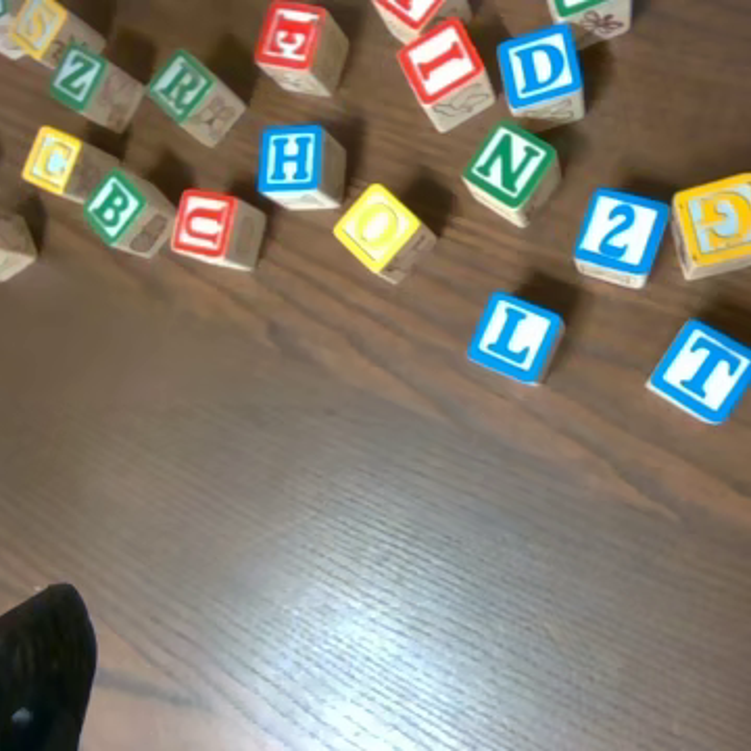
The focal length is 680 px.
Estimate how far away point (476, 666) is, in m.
0.302
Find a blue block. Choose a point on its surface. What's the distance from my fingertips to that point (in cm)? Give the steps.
Where the fingertips would meet: at (409, 621), depth ≈ 9.5 cm
Blue block: at (706, 372), depth ≈ 25.3 cm
Forward = object depth − fingertip depth = 25.3 − 9.5 = 15.8 cm
Right of the fingertips ≈ 11.1 cm
Down from the fingertips ≈ -3.5 cm
Total distance = √(forward² + right² + down²) = √(15.8² + 11.1² + (-3.5)²) = 19.6 cm
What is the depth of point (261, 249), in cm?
34.4
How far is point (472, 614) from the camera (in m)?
0.304
